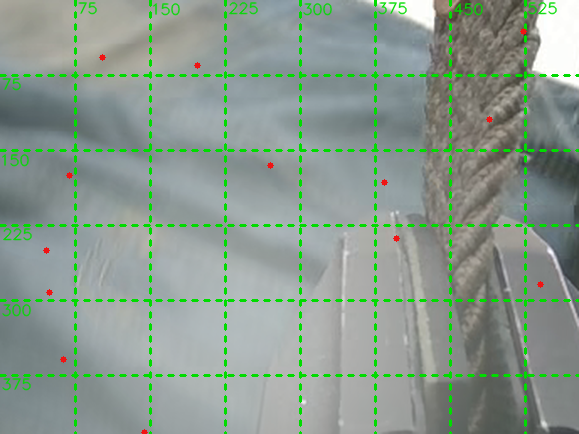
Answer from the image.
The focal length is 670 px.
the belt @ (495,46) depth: 0.076 meters
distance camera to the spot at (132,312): 0.220 meters
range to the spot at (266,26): 0.378 meters
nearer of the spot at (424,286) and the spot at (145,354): the spot at (424,286)
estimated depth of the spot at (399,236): 0.078 meters
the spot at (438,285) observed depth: 0.069 meters
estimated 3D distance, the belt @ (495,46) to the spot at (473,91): 0.006 meters
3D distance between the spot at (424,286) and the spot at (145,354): 0.156 meters
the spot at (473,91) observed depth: 0.079 meters
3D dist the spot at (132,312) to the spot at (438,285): 0.166 meters
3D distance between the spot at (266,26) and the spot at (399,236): 0.319 meters
